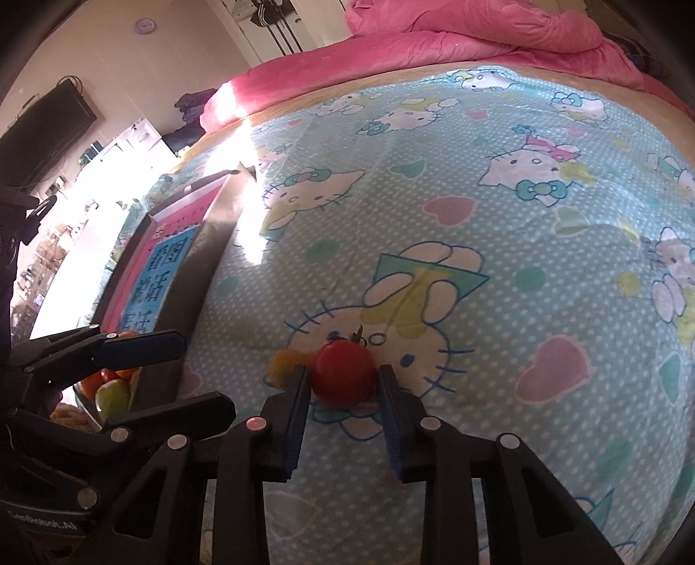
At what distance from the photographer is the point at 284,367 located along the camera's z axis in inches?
5.18

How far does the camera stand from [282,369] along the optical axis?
0.431 ft

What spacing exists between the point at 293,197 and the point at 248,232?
2.08 inches

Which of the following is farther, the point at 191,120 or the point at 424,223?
the point at 191,120

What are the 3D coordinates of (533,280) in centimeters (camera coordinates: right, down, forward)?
(9.7, -1.2, 11.2)

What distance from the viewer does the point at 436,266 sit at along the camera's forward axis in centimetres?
14.1

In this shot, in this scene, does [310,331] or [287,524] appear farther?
[310,331]

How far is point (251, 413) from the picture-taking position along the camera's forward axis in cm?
13.8

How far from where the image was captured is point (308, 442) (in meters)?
0.119

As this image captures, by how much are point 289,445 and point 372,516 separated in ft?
0.185

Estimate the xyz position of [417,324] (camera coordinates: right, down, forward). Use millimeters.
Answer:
(36, 10, 130)

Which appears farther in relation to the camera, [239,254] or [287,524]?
[239,254]

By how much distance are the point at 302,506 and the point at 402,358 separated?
88 millimetres

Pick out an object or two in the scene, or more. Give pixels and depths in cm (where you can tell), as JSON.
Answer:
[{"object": "television", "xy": [47, 126]}, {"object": "pink duvet", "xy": [434, 39]}, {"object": "small yellow fruit", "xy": [285, 362], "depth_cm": 13.3}, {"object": "dark tray", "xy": [190, 277], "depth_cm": 19.3}, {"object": "red tomato", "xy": [343, 374], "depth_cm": 11.3}]

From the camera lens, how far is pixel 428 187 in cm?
17.5

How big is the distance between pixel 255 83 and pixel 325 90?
298 mm

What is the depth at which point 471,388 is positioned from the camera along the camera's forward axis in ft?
0.336

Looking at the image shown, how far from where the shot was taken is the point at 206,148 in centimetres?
54.1
